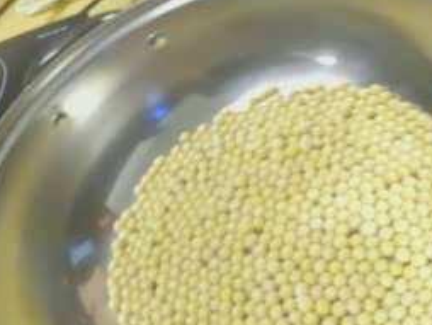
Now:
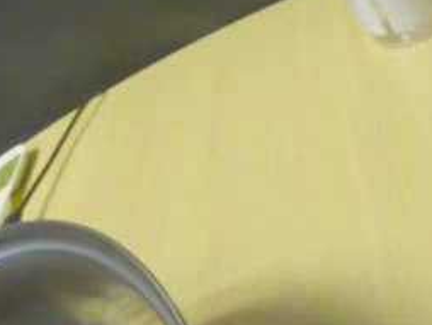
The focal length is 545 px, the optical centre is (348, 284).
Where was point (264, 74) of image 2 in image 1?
out of view
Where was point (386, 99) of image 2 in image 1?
out of view
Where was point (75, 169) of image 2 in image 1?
out of view
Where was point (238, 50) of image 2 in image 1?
out of view
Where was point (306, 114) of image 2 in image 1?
out of view
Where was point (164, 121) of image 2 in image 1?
out of view
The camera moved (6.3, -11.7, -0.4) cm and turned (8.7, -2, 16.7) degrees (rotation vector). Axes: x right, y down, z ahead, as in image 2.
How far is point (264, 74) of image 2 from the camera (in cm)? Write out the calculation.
Match in image 1: out of view, so can't triangulate
Depth ~ 44.0 cm
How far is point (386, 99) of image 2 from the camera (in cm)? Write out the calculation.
Match in image 1: out of view, so can't triangulate
Depth ~ 35.2 cm
